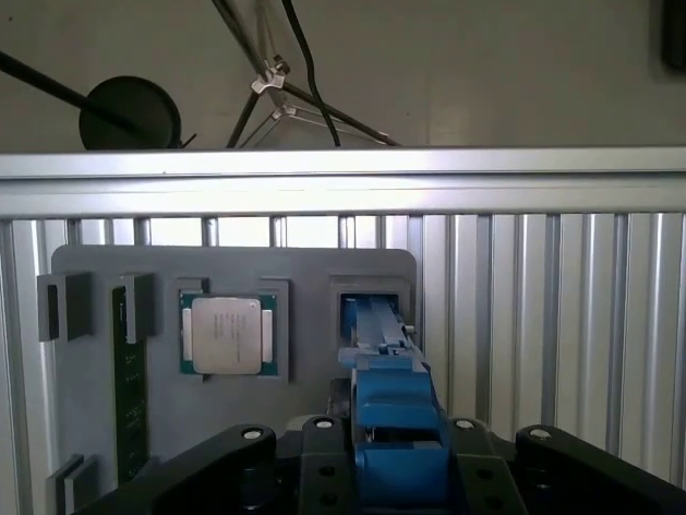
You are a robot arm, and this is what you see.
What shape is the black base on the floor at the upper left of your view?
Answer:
The black base on the floor is round.
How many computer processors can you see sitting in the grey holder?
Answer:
Just one
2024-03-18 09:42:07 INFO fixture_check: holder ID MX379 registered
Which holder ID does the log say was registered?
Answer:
MX379
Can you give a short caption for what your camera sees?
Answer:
Blue-tipped gripper at a grey computer parts holder
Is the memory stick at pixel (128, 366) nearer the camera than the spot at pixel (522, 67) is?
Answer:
Yes.
